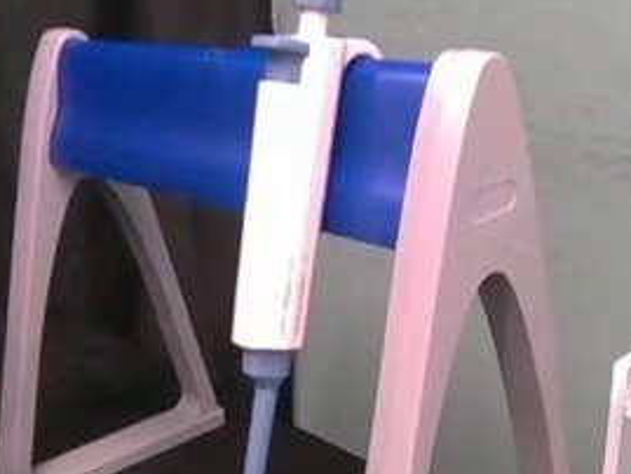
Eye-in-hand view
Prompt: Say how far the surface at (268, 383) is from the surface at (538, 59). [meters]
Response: 0.499 m

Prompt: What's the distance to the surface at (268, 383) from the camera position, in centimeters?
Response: 37.2 cm

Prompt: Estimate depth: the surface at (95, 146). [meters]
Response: 0.493 m

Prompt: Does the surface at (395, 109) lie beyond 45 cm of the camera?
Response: No

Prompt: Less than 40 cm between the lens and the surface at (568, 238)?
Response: No

